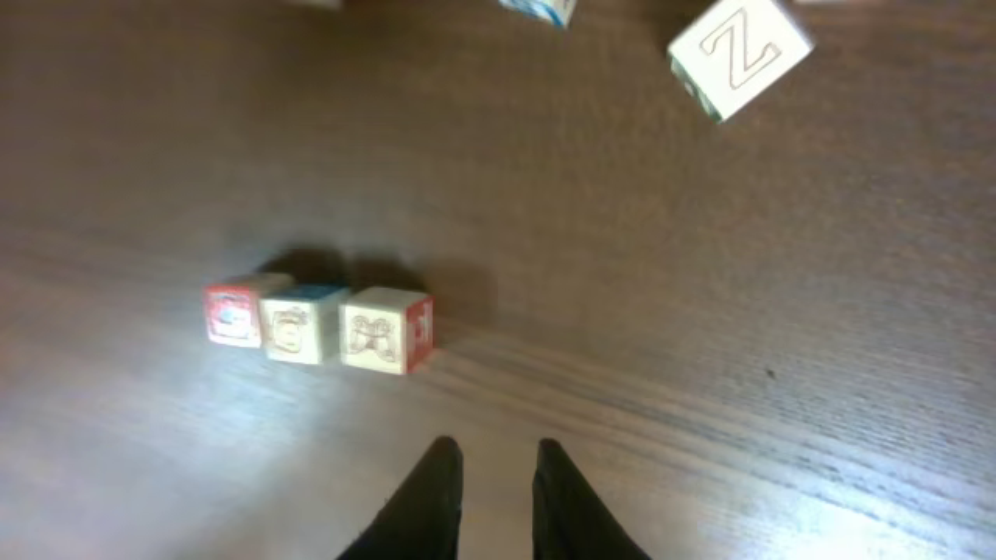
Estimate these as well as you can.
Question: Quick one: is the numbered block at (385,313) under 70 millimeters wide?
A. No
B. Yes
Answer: B.

